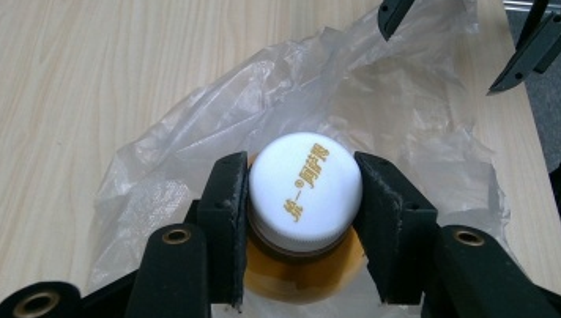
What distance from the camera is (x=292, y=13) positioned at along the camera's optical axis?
0.32 m

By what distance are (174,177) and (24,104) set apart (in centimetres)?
18.5

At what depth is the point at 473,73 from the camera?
1.001 feet

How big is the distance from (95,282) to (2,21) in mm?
271

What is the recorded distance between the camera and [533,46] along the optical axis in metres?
0.16

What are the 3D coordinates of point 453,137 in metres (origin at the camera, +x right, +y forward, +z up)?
(0.135, 0.271, 0.017)

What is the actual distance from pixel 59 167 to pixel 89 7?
0.17 m

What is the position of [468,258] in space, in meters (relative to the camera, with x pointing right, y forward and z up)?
(0.034, 0.063, -0.018)

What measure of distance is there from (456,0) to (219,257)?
0.25 m

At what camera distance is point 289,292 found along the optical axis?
0.322 ft

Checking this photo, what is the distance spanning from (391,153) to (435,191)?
42mm

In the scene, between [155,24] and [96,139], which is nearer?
[96,139]

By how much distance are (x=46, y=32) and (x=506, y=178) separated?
41.6 cm

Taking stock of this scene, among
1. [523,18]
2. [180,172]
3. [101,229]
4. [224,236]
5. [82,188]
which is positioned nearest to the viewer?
[224,236]

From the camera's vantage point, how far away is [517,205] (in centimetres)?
26.0

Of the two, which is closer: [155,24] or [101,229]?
[101,229]

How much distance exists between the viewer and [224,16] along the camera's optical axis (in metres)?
0.32

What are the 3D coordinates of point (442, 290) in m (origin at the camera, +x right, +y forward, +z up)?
(0.033, 0.070, -0.027)

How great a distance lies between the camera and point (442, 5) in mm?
241

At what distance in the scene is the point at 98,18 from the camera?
315mm

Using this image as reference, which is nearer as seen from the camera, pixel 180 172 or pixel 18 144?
pixel 180 172

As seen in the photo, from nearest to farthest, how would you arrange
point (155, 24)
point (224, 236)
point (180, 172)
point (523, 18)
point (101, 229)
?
point (224, 236)
point (180, 172)
point (101, 229)
point (155, 24)
point (523, 18)

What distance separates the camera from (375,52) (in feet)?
0.92
